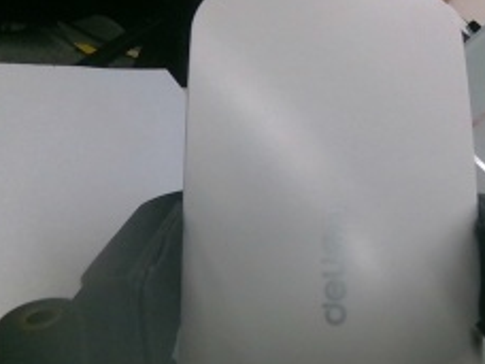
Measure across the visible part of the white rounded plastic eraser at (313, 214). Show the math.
Physical span ~ 5.6 cm
Edge pixels: (186, 214), (475, 214)
Span in pixels = 475 - 186 = 289 px
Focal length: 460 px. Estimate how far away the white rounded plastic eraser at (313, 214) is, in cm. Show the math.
Depth = focal length * physical span / span in pixels = 460 * 5.6 / 289 = 8.9 cm
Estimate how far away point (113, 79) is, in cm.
44.5
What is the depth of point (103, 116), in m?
0.401
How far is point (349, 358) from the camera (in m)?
0.085
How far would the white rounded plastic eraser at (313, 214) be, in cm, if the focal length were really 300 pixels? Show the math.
Depth = focal length * physical span / span in pixels = 300 * 5.6 / 289 = 5.8 cm
